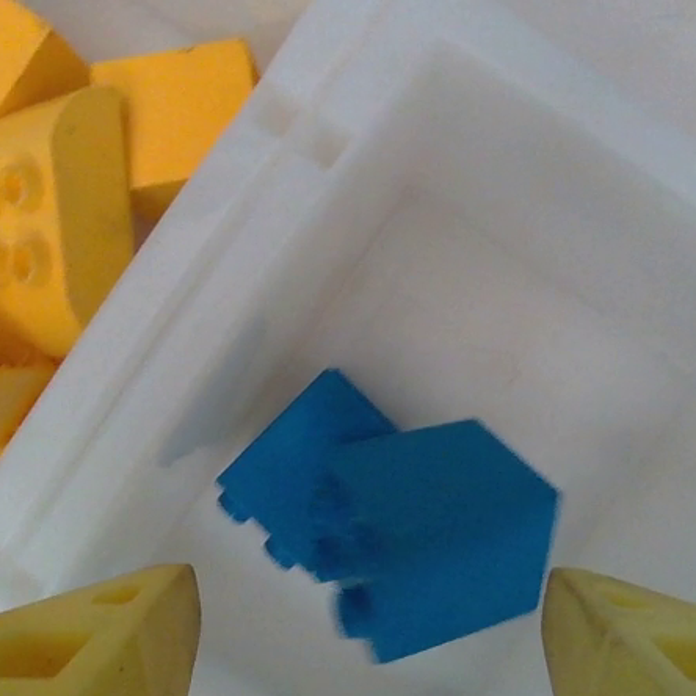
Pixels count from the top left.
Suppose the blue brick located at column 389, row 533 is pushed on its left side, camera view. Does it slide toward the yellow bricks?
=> No
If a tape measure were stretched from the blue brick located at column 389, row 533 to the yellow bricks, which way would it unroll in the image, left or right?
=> Left
